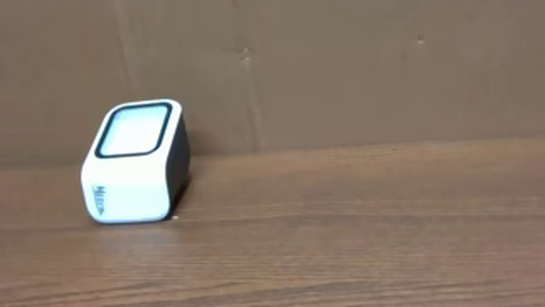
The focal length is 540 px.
Estimate depth: the spot at pixel 296,226. In inches, please. Answer in a sentence.
The camera's distance to the spot at pixel 296,226 comes out to 19.1 inches.
Which one is closer to the lens, the spot at pixel 134,71 or the spot at pixel 146,245, in this image? Answer in a sentence.
Out of the spot at pixel 134,71 and the spot at pixel 146,245, closest to the camera is the spot at pixel 146,245.
Let me know the depth of the spot at pixel 466,151. In inches, please. Answer in a sentence.
The camera's distance to the spot at pixel 466,151 comes out to 22.7 inches.
What's the camera's distance to the spot at pixel 172,159 in inches? Answer in a sentence.
Along the camera's viewing axis, the spot at pixel 172,159 is 21.2 inches out.
The spot at pixel 407,73 is how far from the camera in inches? Answer in a sentence.
Looking through the camera, the spot at pixel 407,73 is about 22.9 inches away.
How far is the spot at pixel 134,71 from the spot at pixel 146,245 in inches? Answer in a sentence.
The segment joining the spot at pixel 134,71 and the spot at pixel 146,245 has a length of 9.6 inches.
